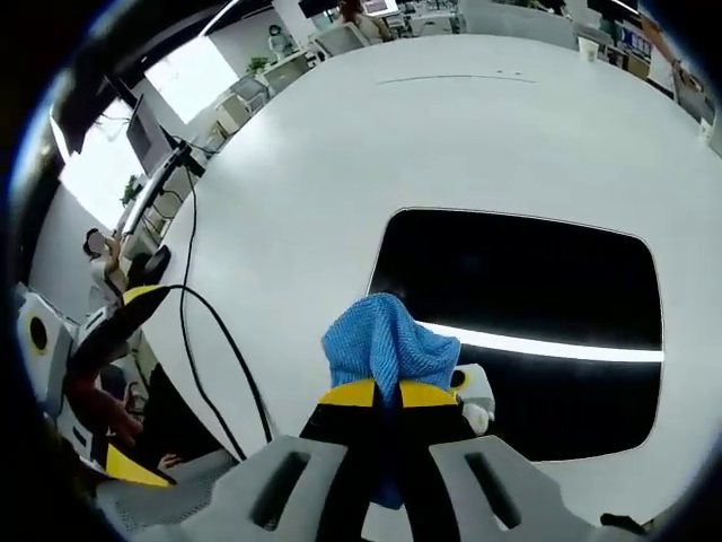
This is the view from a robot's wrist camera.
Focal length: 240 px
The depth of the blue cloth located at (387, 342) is 0.11 m.
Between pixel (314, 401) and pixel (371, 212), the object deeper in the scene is pixel (371, 212).
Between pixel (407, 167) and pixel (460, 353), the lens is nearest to pixel (460, 353).
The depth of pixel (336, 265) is 0.19 m.
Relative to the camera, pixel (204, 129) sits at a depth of 2.90 m.
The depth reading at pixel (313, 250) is 0.20 m.
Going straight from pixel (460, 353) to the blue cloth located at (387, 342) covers 0.05 m.
